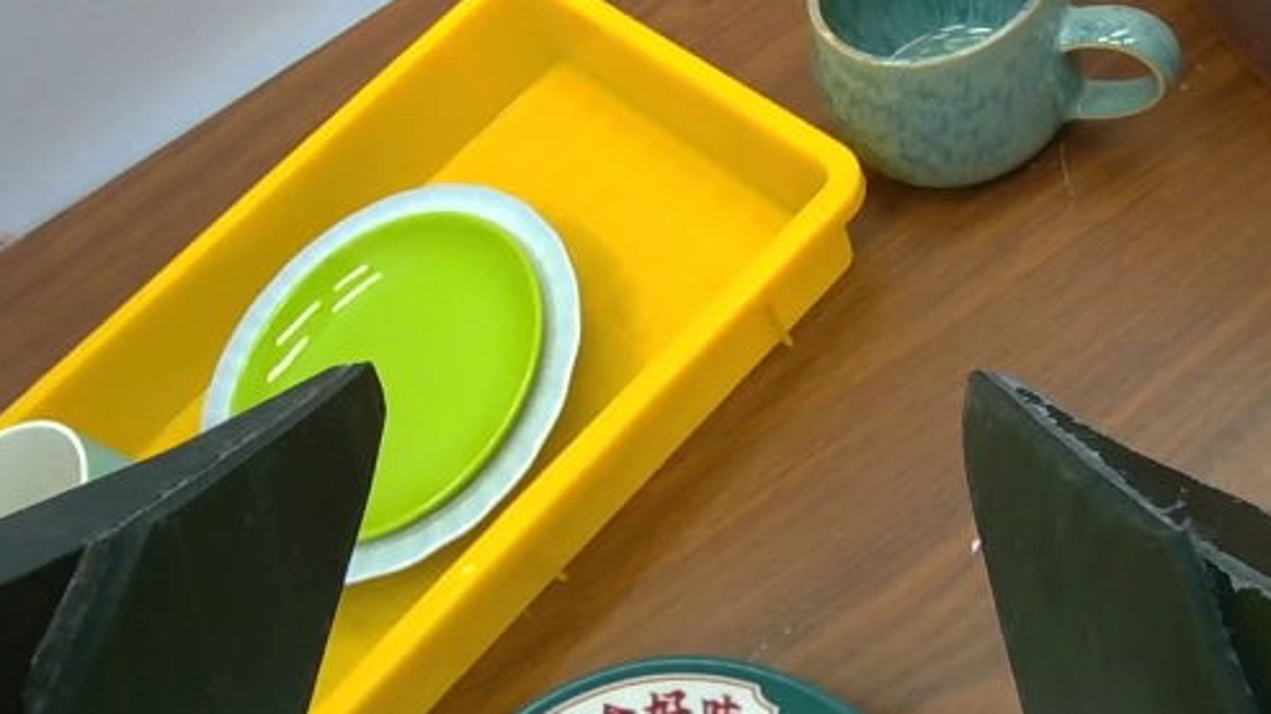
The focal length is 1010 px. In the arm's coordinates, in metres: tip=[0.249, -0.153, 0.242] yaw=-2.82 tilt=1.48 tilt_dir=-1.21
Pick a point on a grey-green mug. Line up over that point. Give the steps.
Grey-green mug: at (939, 29)
Where the gripper would land: (928, 696)
Error right in the image ≈ 0.043 m
Error up in the image ≈ 0.267 m
Image right, in the arm's axes = (cos(yaw), sin(yaw)) = (cos(-2.82), sin(-2.82)) = (-0.949, -0.316)
Image up, in the arm's axes = (-sin(yaw), cos(yaw)) = (0.316, -0.949)
Move = error right × image right + error up × image up = 0.043 × (-0.949, -0.316) + 0.267 × (0.316, -0.949) = (0.044, -0.267) m
Target = tip + move = (0.249, -0.153) + (0.044, -0.267) = (0.293, -0.420) m
Distance to move = √(0.044² + (-0.267)²) = 0.271 m
Lined up before the move (within 0.02 m)? 0.271 ≥ 0.02, so no
